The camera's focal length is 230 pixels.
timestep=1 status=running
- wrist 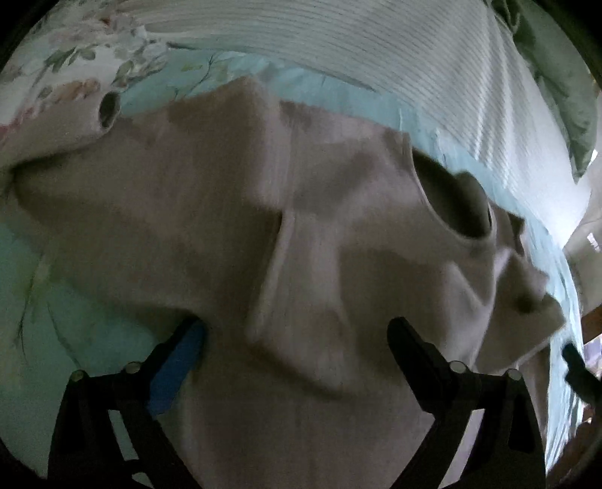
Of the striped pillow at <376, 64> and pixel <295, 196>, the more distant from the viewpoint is the striped pillow at <376, 64>.
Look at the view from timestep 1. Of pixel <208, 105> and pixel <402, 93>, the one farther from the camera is pixel <402, 93>.
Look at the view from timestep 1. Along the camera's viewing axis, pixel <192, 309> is 10.8 cm out.
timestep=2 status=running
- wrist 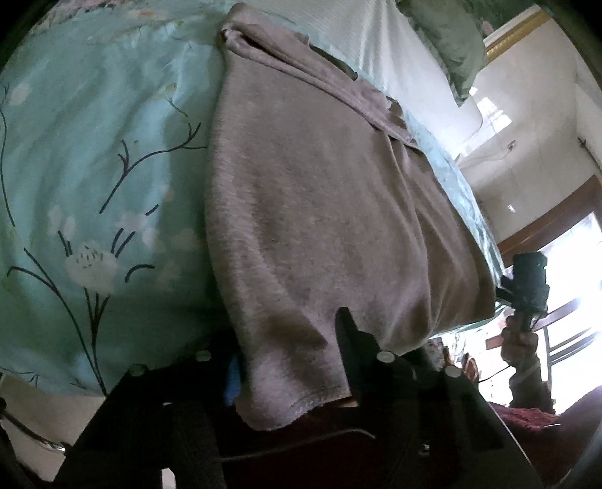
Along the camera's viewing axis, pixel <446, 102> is 62.8 cm out.
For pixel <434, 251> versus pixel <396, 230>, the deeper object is pixel <434, 251>.
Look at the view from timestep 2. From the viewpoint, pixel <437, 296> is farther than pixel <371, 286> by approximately 6.6 cm.
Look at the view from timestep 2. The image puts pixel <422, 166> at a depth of 39.0 cm.
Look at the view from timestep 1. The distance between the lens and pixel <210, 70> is 19.8 cm.
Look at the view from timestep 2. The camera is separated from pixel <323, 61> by 34.5 cm.
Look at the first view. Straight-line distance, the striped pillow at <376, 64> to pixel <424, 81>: 7.8 cm.
